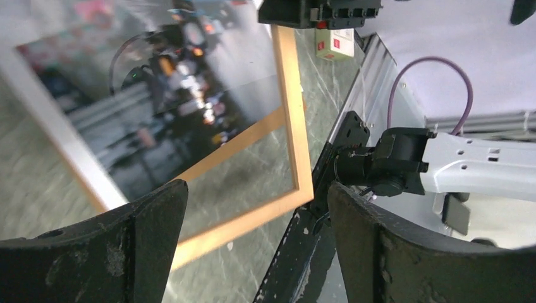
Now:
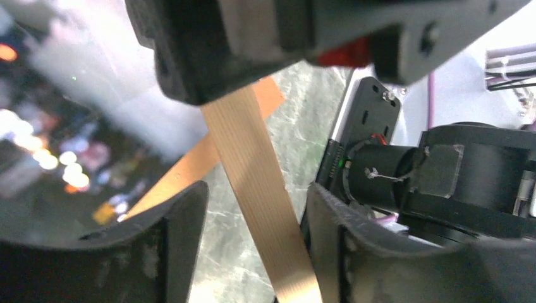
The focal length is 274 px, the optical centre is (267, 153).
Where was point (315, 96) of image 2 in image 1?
[322, 113]
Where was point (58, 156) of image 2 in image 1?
[205, 103]
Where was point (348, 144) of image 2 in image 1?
[338, 146]
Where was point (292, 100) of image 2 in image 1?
[310, 112]
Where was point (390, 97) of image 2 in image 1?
[364, 125]
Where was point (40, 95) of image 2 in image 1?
[206, 73]
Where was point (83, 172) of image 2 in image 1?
[212, 114]
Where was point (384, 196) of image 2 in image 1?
[358, 172]
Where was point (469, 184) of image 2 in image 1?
[401, 153]
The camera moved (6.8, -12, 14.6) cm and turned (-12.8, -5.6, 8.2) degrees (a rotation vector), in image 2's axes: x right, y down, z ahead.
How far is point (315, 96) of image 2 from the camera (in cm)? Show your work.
Match in image 1: (322, 113)
Lens distortion: small
With the camera's turn undone = (322, 113) rotated by (12.8, 5.6, -8.2) degrees = (344, 35)
Parallax in y = 35 - 96 = -61 px
Pixels from centre = 35 - 153 = -118 px
Depth = (focal length * move down - pixels from centre * move ahead) / parallax = (274 * (-12) - (-118) * 14.6) / (-61) = (-3288 - (-1722.8)) / (-61) = -1565.2 / (-61) = 25.7 cm
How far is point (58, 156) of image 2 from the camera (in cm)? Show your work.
Match in image 1: (205, 103)
Lens distortion: small
With the camera's turn undone = (205, 103) rotated by (12.8, 5.6, -8.2) degrees = (218, 46)
Parallax in x = 218 - 58 = 160 px
Pixels from centre = 218 - 267 = -49 px
Depth = (focal length * move right - pixels from centre * move ahead) / parallax = (274 * 6.8 - (-49) * 14.6) / 160 = (1863.2 - (-715.4)) / 160 = 2578.6 / 160 = 16.1 cm
